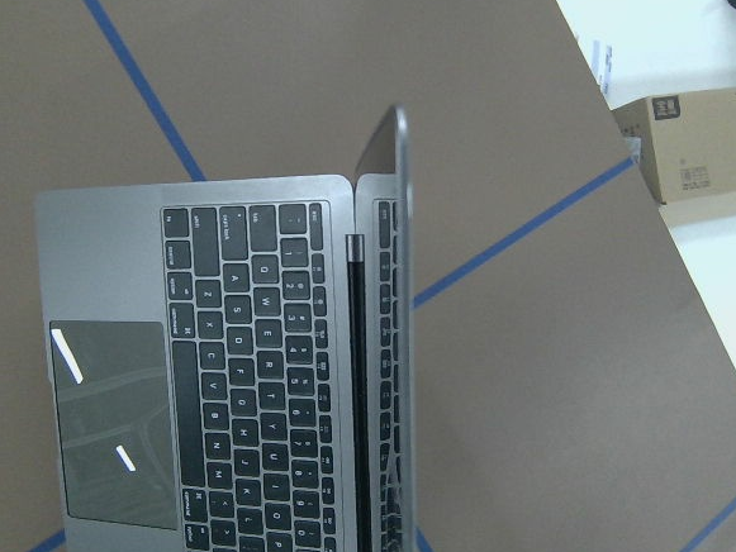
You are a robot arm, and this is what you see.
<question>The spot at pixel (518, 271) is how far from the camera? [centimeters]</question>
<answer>Measured from the camera, the spot at pixel (518, 271) is 56.6 cm away.</answer>
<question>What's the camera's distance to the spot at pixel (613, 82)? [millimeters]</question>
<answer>From the viewpoint of this photo, the spot at pixel (613, 82) is 717 mm away.</answer>
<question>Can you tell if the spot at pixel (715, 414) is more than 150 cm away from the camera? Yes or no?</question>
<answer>no</answer>
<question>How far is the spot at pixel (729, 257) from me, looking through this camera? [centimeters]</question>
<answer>Looking through the camera, the spot at pixel (729, 257) is about 72.4 cm away.</answer>
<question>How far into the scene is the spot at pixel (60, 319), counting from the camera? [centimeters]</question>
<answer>The spot at pixel (60, 319) appears at a camera distance of 28.5 cm.</answer>
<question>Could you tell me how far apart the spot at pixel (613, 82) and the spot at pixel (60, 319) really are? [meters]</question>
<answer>In the real scene, the spot at pixel (613, 82) and the spot at pixel (60, 319) are separated by 0.672 m, point to point.</answer>
